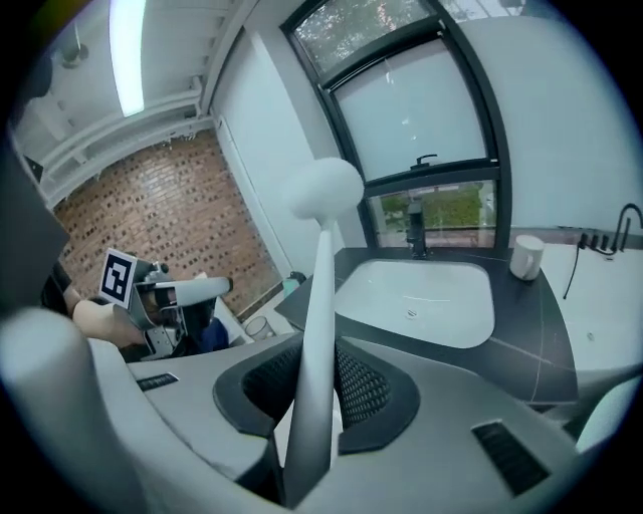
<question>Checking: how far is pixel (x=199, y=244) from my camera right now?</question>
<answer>2.13 m</answer>
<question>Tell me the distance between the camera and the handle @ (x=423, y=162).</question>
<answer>0.92 m</answer>
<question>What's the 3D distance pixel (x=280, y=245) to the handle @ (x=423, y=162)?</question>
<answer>2.15 m</answer>
